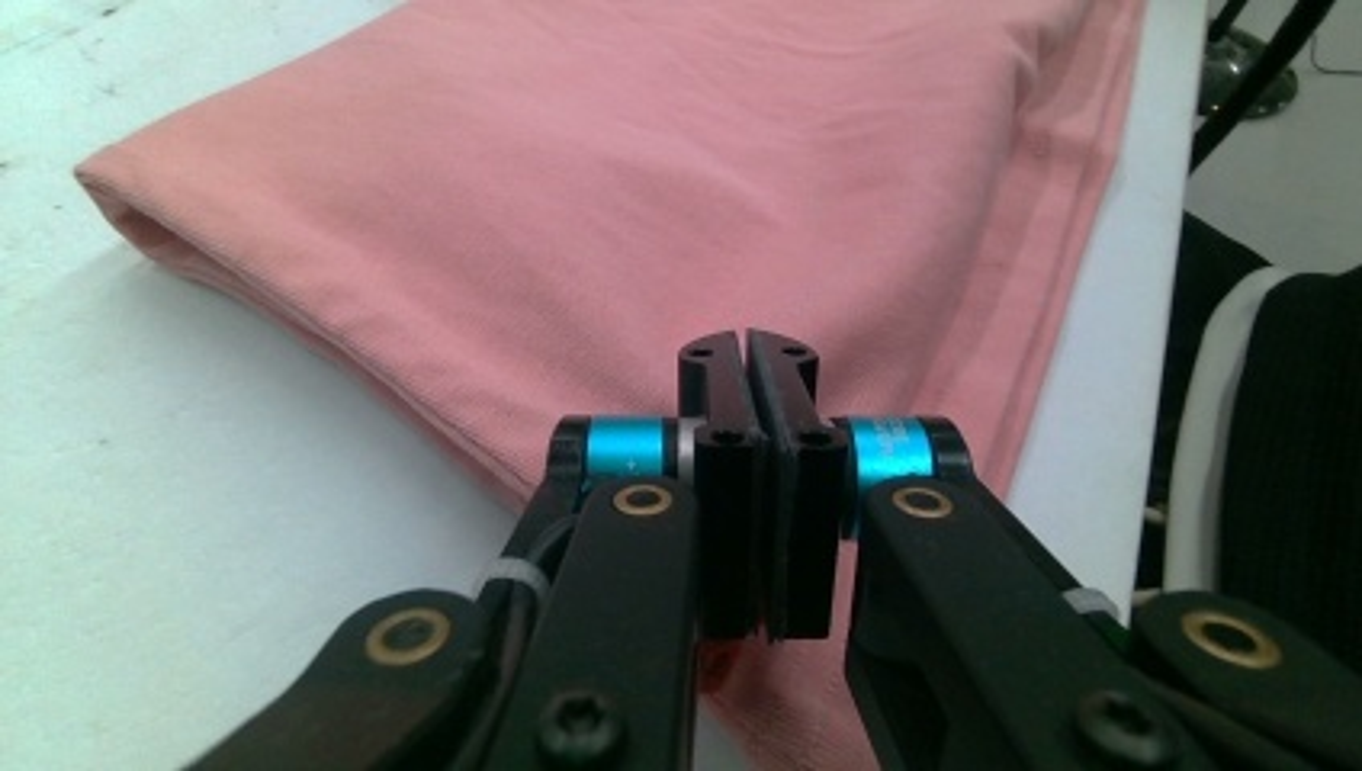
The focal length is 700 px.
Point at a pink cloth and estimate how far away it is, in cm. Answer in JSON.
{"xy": [531, 187], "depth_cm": 15.8}
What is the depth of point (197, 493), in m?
0.121
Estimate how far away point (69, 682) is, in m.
0.103
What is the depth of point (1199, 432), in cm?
21.3
